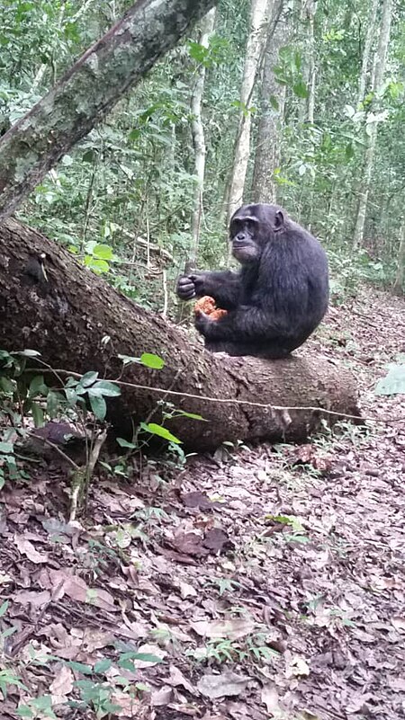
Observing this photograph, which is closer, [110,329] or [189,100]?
[110,329]

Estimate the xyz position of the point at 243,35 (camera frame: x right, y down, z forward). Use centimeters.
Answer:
(99, -782, 1538)

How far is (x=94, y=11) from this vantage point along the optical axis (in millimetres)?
9031

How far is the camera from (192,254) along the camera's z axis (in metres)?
8.62

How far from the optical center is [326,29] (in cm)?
1705

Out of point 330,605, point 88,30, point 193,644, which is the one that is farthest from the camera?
point 88,30

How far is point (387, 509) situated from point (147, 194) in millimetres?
5059

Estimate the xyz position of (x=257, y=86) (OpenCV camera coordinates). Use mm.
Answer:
(1321, -6527, 15234)

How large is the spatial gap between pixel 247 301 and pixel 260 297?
1.09 ft

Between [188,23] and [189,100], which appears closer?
[188,23]

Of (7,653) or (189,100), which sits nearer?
(7,653)

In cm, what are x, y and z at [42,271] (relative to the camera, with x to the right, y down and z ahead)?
(-86, -48, 345)

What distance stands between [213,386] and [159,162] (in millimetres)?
4200

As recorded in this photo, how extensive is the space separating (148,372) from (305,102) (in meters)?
15.3

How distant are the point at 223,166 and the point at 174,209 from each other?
6.46 meters

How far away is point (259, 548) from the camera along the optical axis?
381 centimetres

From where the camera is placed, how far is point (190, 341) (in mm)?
4973

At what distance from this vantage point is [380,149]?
21828mm

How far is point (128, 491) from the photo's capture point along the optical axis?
160 inches

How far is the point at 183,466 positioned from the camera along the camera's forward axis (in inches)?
185

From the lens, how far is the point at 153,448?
460 centimetres

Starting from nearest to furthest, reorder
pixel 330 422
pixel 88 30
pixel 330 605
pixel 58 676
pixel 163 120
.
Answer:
1. pixel 58 676
2. pixel 330 605
3. pixel 330 422
4. pixel 163 120
5. pixel 88 30

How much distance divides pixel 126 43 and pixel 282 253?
13.3 ft
